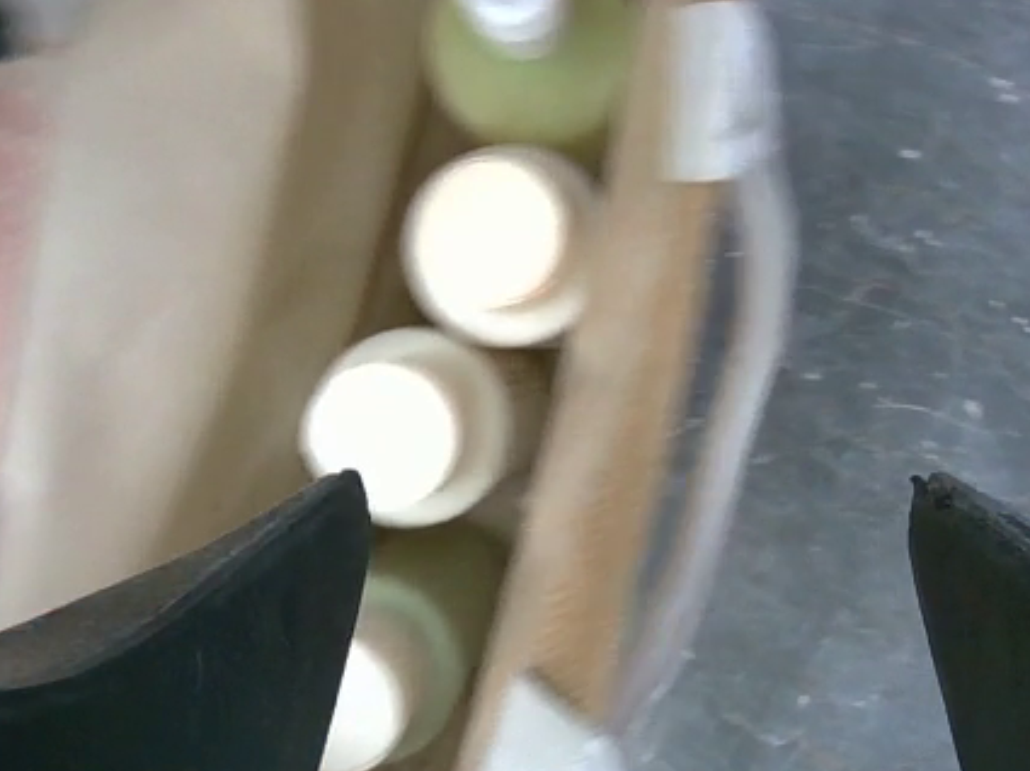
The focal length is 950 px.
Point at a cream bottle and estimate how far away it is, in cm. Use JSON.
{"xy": [493, 243], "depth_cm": 29.2}
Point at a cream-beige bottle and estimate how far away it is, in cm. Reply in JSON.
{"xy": [435, 578], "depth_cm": 33.9}
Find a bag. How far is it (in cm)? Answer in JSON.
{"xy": [250, 129], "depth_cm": 28.5}
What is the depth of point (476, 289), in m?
0.293
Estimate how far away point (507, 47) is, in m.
0.300
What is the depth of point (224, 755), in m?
0.099
